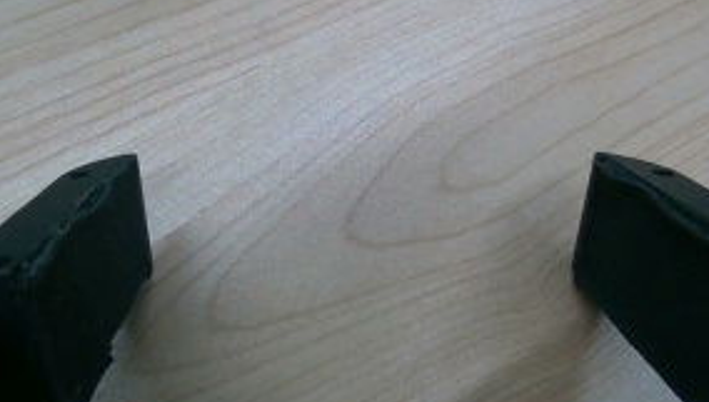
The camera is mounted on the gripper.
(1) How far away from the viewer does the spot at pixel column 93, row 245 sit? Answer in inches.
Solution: 2.8 in
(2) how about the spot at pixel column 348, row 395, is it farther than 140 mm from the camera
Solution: no
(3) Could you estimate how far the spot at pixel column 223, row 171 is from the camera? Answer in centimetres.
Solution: 10.8 cm
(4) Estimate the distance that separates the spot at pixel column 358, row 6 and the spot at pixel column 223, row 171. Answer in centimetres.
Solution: 5.2 cm
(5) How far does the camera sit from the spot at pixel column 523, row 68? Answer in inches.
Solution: 4.9 in
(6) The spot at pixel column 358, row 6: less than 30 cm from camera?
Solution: yes
